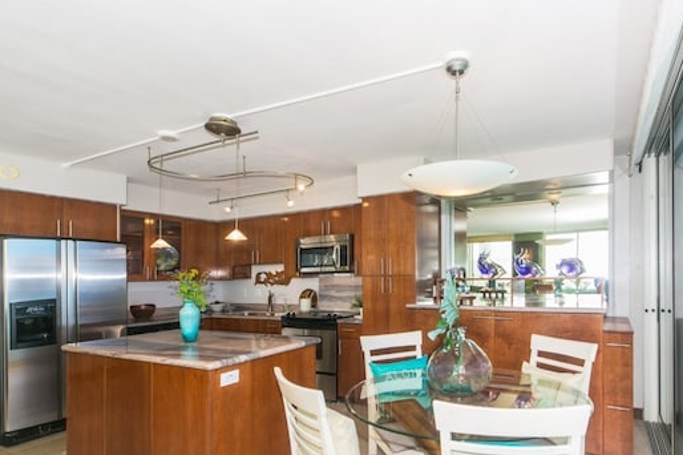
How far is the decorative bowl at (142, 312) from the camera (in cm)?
478.9
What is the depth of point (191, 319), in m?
2.850
